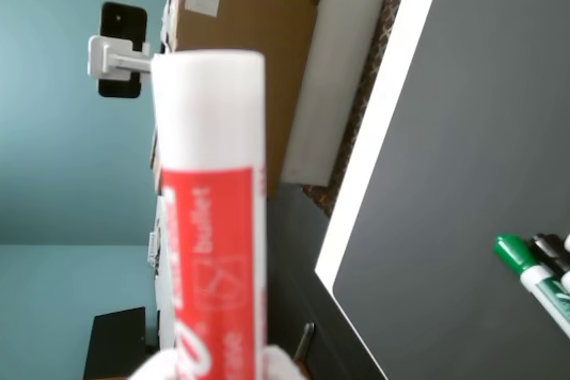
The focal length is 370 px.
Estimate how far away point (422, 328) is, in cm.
32.9
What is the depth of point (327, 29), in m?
0.672
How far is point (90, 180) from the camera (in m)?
2.842
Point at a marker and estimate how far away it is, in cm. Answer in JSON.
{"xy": [511, 248], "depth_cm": 24.5}
